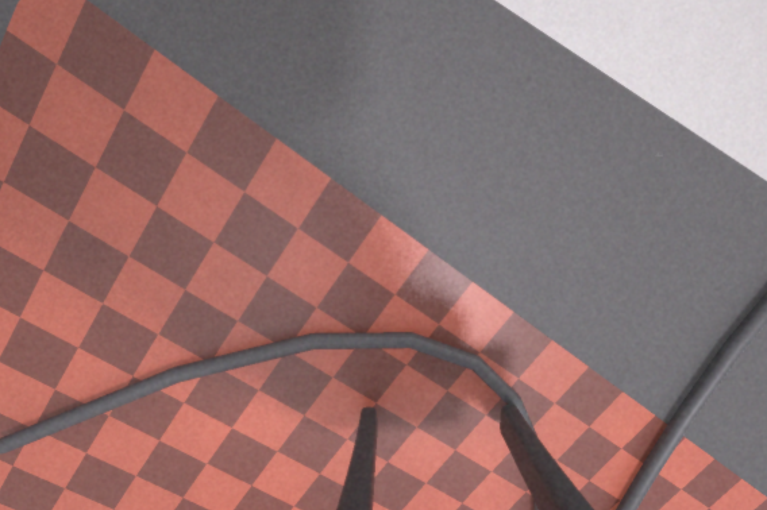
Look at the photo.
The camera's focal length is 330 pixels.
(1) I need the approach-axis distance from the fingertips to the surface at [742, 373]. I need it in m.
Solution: 0.012 m
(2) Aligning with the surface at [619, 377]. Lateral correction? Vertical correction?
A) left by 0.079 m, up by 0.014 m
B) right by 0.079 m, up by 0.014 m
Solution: B
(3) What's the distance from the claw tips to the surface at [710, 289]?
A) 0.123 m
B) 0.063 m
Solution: A
